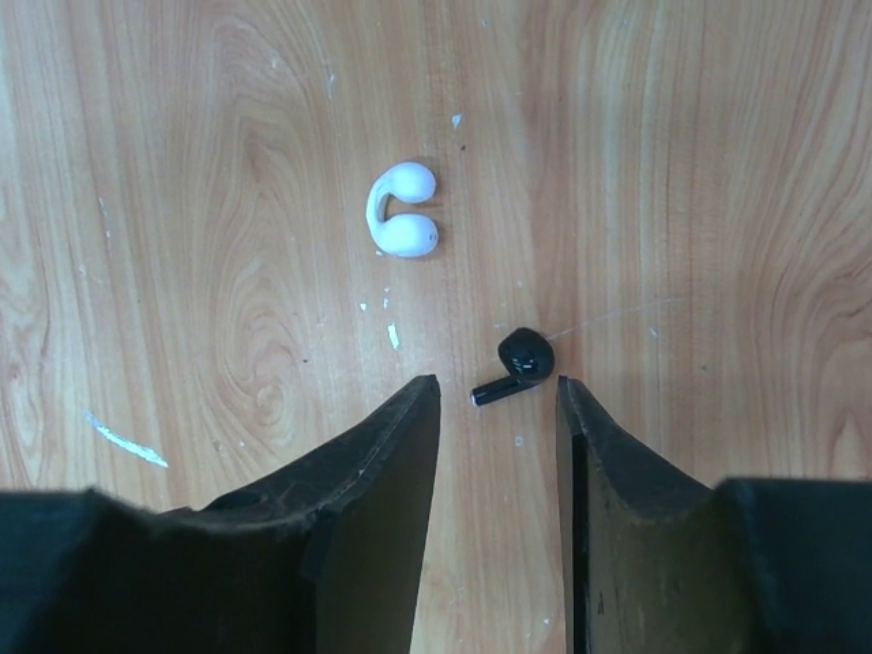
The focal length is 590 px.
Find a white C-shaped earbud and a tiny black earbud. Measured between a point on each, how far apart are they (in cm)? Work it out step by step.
White C-shaped earbud: pixel (405, 235), depth ≈ 17.2 cm
Tiny black earbud: pixel (525, 348), depth ≈ 18.2 cm
Difference in the image plane ≈ 4.9 cm
Depth difference = 18.2 − 17.2 = 1.0 cm
Distance = √(difference in the image plane² + depth difference²) = √(4.9² + 1.0²) = 5.0 cm
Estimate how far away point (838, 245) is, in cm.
17.6
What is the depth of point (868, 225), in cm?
17.4
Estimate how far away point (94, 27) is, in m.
0.18
